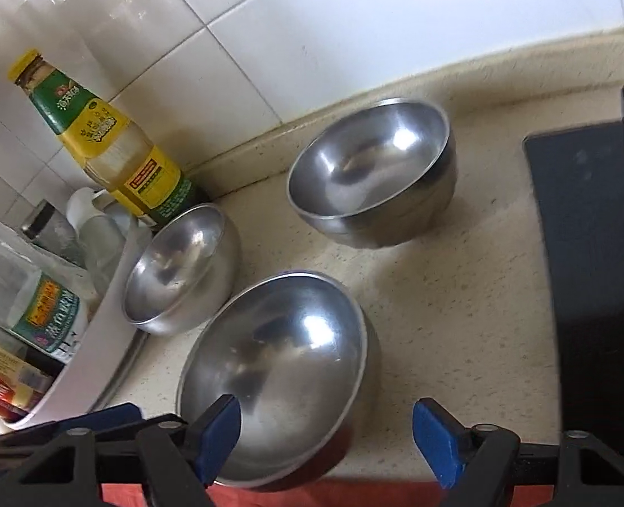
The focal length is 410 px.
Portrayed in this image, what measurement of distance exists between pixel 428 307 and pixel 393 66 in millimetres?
212

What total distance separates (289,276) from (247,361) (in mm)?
50

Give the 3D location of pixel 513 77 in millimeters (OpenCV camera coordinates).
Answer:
(159, -147, 289)

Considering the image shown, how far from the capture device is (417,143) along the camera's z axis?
0.269 m

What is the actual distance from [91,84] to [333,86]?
260 mm

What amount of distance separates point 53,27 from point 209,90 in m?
0.192

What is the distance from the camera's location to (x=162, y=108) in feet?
1.326

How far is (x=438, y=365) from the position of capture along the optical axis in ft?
0.679

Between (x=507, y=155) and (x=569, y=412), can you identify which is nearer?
(x=569, y=412)

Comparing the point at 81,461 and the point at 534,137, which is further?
the point at 534,137

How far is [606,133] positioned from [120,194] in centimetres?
42.1

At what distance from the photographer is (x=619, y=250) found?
0.179 metres

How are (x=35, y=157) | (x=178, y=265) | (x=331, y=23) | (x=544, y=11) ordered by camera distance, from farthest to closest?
(x=35, y=157)
(x=178, y=265)
(x=331, y=23)
(x=544, y=11)

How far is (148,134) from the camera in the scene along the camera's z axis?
43.3 cm

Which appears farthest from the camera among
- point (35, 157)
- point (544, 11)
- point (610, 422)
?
point (35, 157)

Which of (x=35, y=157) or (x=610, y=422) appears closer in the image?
(x=610, y=422)

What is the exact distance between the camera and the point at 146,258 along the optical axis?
36.6 cm

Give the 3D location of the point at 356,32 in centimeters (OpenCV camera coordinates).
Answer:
(3.5, -18.2, 30.9)

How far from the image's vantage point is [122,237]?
1.350 ft

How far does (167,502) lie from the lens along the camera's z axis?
0.187 feet

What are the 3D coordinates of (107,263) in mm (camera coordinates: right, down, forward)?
(-200, 5, 377)

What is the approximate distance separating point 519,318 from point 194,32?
1.122ft

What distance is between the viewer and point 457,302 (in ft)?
0.736
